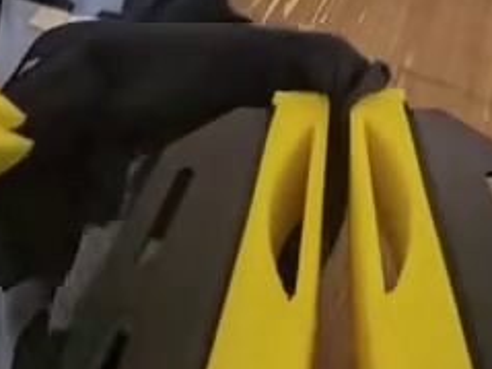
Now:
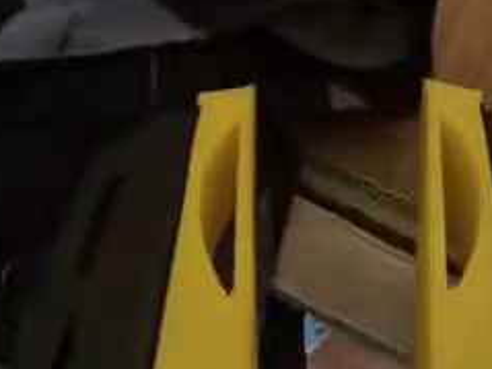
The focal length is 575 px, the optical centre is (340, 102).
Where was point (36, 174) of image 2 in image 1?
out of view
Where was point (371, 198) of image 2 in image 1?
out of view
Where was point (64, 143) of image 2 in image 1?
out of view
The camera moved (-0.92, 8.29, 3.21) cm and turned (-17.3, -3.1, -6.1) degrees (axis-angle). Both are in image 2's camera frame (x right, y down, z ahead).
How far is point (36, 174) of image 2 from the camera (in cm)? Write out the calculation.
Same point in image 1: out of view, so can't triangulate
Estimated depth ≈ 20.5 cm
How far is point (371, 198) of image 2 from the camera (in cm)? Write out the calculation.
Same point in image 1: out of view, so can't triangulate
Estimated depth ≈ 23.8 cm
